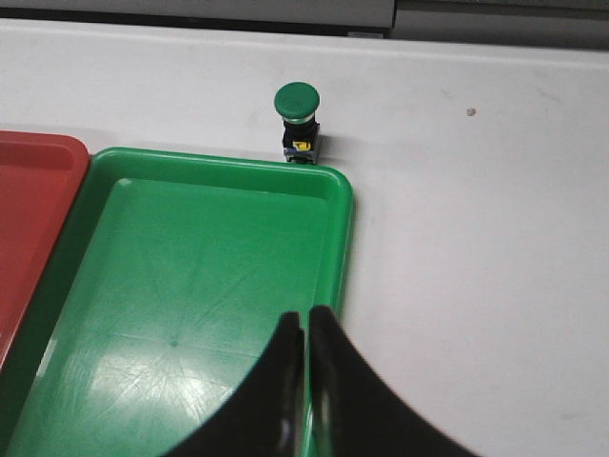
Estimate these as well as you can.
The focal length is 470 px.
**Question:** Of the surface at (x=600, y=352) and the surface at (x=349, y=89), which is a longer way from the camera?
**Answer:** The surface at (x=349, y=89), I'd say.

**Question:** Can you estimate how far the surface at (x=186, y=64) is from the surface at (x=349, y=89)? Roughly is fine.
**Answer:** About 185mm, straight-line.

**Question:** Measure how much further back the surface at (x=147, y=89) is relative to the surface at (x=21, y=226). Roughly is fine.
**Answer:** Something like 72mm.

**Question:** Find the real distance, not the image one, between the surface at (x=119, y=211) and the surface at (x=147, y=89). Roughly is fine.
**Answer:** They're about 153mm apart.

